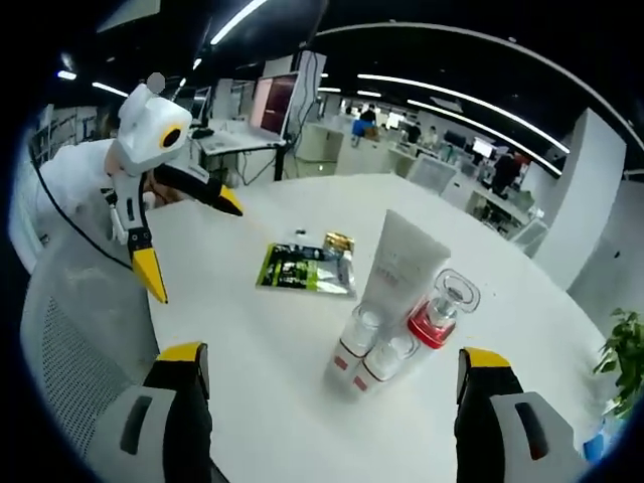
How far away does the point at (153, 229) sit from the point where this was shot in cm? Roughly is fine. Answer: 35 cm
19 cm: is the point at (322, 282) farther than that from the camera? Answer: Yes
Tell me if the point at (465, 142) is nearer to the camera than 170 cm. Answer: No
Can you tell how far the point at (353, 99) is from the camera in cm? Roughly is fine. Answer: 416 cm
what's the real distance the point at (465, 142) to the point at (353, 99)
Answer in cm. Roughly is fine. Answer: 278 cm
Compare the depth of the point at (277, 99) and the point at (392, 247); which is closer to the camera? Answer: The point at (392, 247)
